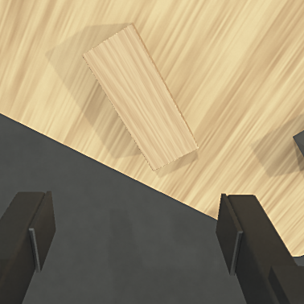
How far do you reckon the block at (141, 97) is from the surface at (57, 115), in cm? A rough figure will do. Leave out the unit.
8
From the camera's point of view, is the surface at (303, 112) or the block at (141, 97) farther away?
surface at (303, 112)
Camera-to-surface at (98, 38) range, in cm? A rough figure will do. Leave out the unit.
25
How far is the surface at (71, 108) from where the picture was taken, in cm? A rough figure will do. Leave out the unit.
27
